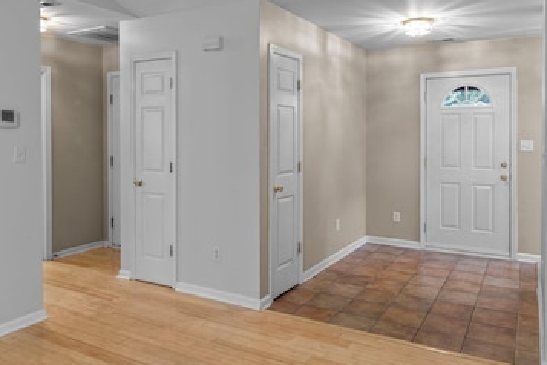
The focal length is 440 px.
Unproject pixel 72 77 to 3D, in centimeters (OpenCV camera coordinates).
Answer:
(-241, -128, 531)

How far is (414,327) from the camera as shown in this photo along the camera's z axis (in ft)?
11.0

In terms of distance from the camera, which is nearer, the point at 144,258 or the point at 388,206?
the point at 144,258

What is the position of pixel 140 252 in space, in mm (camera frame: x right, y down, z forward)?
(-1269, 649, 4369)

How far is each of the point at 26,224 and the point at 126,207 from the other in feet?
3.37

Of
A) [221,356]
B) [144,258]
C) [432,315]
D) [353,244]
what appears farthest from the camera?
[353,244]

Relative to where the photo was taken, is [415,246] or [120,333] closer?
[120,333]

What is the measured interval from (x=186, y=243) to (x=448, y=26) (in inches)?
131

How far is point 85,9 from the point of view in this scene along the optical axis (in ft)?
12.8

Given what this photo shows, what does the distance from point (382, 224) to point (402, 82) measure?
1.88m

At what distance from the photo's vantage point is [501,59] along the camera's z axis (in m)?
4.87

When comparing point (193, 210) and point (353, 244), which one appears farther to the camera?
point (353, 244)

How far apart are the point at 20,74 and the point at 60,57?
205 cm

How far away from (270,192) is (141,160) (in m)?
1.38

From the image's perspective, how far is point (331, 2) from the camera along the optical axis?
141 inches

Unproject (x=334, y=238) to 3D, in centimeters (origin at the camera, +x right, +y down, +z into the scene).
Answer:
(71, 62, 505)

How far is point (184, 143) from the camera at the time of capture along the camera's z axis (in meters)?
3.96

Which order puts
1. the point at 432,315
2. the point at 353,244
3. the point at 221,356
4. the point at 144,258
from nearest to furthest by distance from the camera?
the point at 221,356
the point at 432,315
the point at 144,258
the point at 353,244

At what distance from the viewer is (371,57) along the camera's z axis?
5623 millimetres

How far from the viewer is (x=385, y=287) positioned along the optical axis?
4223mm

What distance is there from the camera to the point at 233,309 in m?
3.72

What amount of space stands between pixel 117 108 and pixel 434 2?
3.95 metres

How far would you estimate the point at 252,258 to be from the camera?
369 cm
